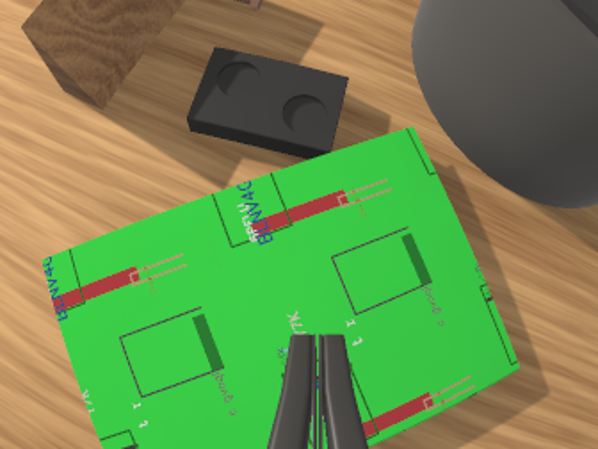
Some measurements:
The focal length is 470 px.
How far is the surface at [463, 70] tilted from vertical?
5 deg.
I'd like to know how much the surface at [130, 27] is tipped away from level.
64 deg.
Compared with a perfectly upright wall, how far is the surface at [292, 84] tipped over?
90 deg.
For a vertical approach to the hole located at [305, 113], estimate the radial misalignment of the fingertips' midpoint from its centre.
0.111 metres.
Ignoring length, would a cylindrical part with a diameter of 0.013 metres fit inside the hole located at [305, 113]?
Yes.
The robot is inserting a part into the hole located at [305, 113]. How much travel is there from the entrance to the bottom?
0.003 metres.
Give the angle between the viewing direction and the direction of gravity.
16 deg.
